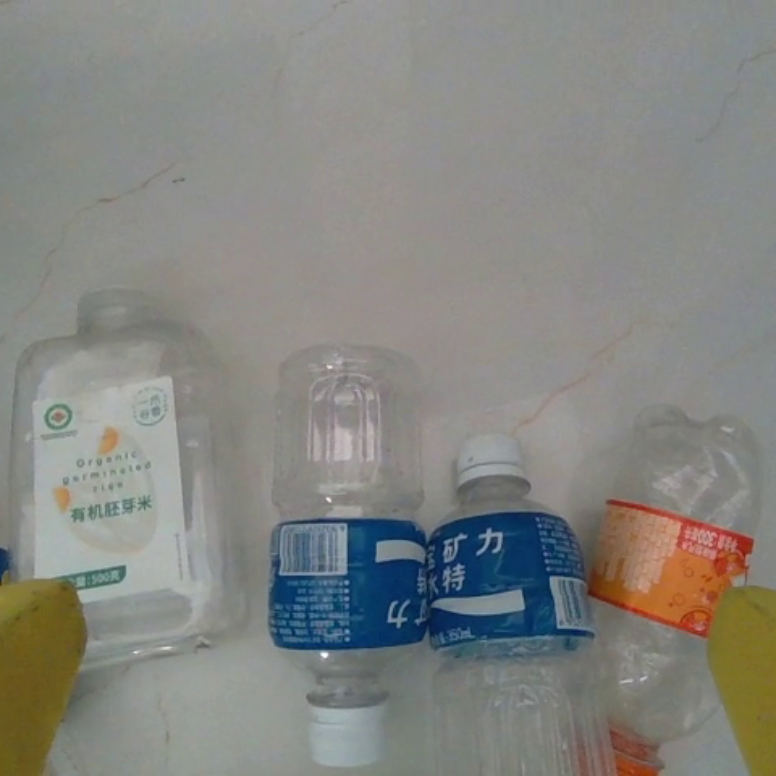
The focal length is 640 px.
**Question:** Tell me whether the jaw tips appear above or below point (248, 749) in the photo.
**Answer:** above

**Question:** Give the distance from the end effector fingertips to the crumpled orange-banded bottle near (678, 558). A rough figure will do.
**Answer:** 0.19 meters

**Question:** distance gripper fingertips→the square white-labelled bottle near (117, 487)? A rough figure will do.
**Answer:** 0.19 meters

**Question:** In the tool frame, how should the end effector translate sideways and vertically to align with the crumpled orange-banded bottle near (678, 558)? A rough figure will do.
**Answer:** 0.11 meters right, then 0.09 meters down

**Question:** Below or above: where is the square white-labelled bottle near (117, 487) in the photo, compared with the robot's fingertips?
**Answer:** above

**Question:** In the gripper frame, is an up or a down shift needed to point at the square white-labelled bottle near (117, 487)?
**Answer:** down

